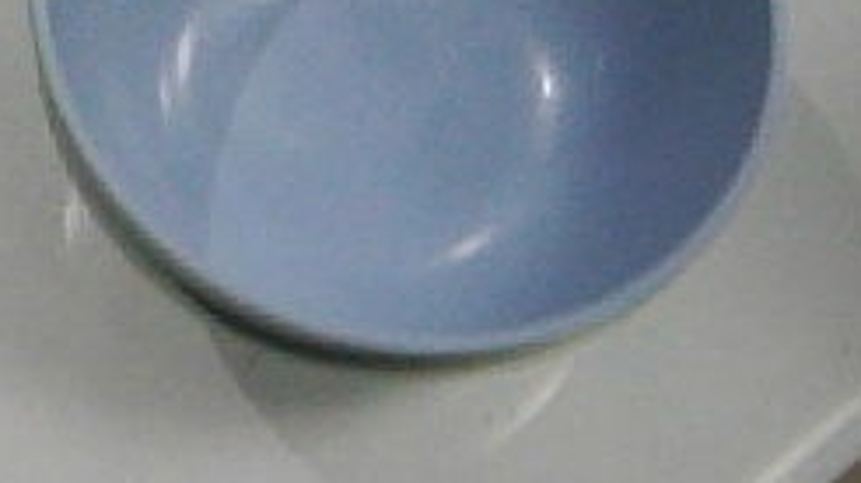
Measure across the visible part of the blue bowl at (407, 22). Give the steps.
True span ≈ 13.2 cm
Opposite edges: (33, 12), (771, 12)
Span in pixels = 771 - 33 = 738 px
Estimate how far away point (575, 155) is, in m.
0.342
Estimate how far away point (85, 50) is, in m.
0.308
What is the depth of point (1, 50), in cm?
37.0
